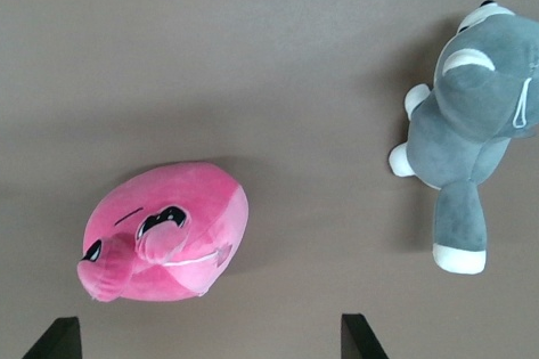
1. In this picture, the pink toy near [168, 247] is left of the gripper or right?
Easy: left.
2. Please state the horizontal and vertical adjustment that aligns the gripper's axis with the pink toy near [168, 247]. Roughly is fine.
Go 5 cm to the left and 3 cm down.
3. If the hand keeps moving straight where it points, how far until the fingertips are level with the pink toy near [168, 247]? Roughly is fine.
20 cm.
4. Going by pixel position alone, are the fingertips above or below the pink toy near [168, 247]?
In the frame, the fingertips are below the pink toy near [168, 247].
